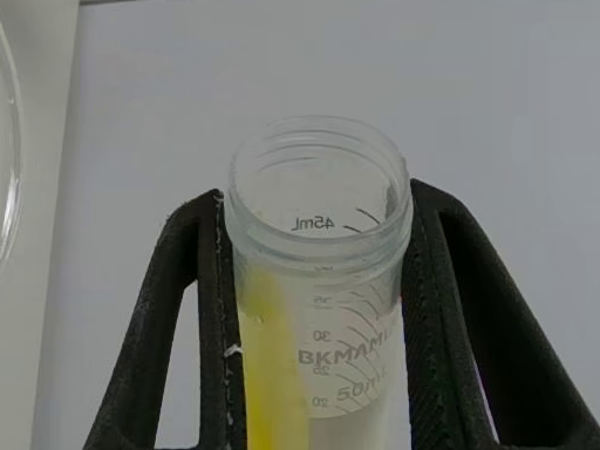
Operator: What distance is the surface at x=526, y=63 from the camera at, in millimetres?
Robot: around 412 millimeters
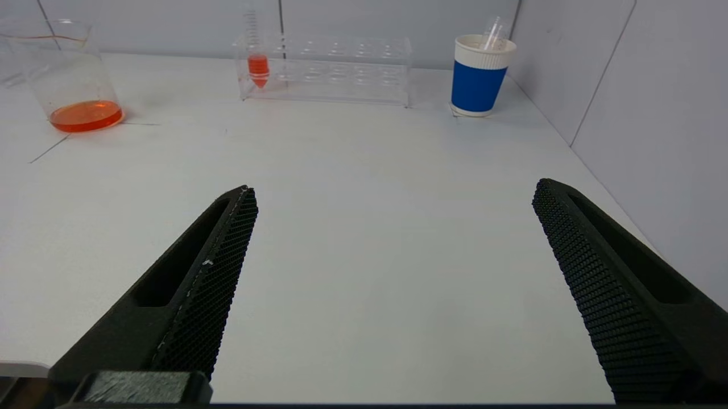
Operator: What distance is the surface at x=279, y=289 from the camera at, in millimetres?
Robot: around 264 millimeters
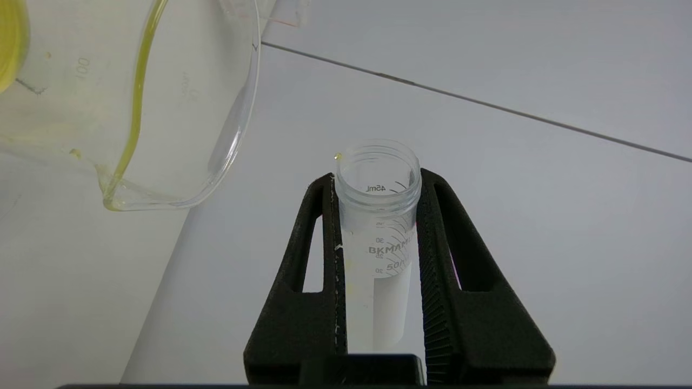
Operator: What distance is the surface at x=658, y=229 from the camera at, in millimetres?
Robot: around 400 millimeters
